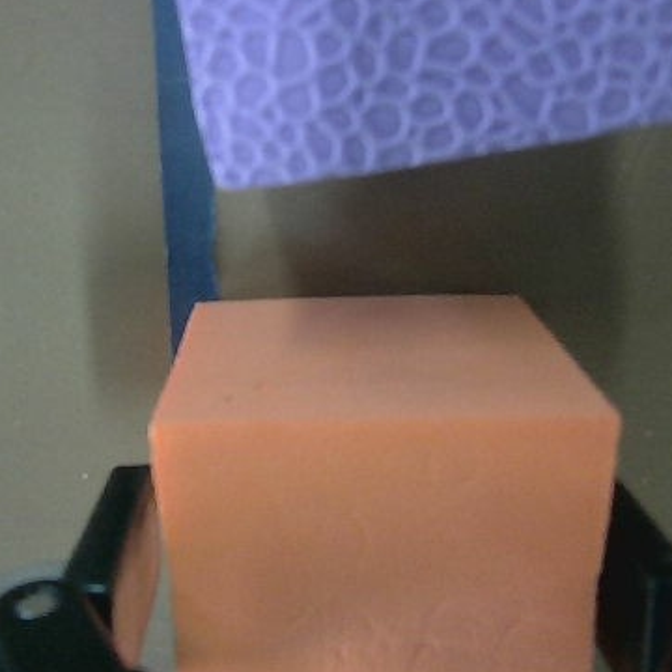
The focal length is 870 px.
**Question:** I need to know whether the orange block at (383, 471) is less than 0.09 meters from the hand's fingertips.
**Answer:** yes

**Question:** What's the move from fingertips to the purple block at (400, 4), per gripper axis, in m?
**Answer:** 0.001 meters right, 0.081 meters up, 0.049 meters back

